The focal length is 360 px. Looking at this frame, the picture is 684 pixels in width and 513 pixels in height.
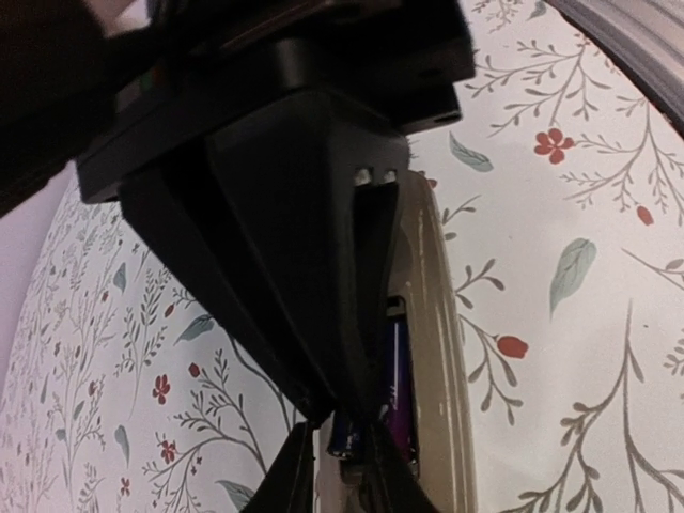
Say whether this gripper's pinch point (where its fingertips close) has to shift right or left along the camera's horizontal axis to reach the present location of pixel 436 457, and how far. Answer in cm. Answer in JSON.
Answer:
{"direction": "right", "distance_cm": 2.6}

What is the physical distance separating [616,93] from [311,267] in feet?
0.54

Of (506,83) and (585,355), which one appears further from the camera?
(506,83)

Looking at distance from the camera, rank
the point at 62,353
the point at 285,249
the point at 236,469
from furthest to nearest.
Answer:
the point at 62,353
the point at 236,469
the point at 285,249

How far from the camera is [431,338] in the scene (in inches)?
4.12

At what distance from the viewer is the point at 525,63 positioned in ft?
0.52

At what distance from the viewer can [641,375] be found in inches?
3.17

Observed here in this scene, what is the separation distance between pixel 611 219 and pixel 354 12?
4.45 inches

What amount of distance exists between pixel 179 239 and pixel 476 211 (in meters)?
0.11

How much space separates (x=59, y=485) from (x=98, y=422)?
90 mm

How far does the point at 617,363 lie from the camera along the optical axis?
0.09 metres

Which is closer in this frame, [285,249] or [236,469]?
[285,249]

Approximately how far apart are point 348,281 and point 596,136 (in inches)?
5.17

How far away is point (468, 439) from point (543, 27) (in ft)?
0.71

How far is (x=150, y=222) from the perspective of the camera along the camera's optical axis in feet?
0.23

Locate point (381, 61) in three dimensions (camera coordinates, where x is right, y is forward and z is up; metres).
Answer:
(0.008, 0.062, 0.036)

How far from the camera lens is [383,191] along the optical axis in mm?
101

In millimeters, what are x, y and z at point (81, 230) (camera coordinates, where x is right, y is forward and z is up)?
(-310, 364, 26)

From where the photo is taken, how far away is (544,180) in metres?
0.13

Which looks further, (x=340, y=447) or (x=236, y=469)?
(x=236, y=469)

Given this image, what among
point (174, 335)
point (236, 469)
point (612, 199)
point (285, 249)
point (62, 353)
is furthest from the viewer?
point (62, 353)

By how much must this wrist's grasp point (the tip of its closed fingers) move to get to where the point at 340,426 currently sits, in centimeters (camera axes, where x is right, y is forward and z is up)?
(0.0, -0.4, 0.5)

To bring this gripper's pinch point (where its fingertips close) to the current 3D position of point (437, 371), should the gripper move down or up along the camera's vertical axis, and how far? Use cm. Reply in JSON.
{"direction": "up", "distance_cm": 1.7}

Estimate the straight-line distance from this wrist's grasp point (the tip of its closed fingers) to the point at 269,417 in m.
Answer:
0.05

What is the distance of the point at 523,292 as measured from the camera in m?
0.11

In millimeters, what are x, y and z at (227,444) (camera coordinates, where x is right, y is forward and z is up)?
(-49, 140, -85)

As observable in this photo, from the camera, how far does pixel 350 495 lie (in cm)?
9.0
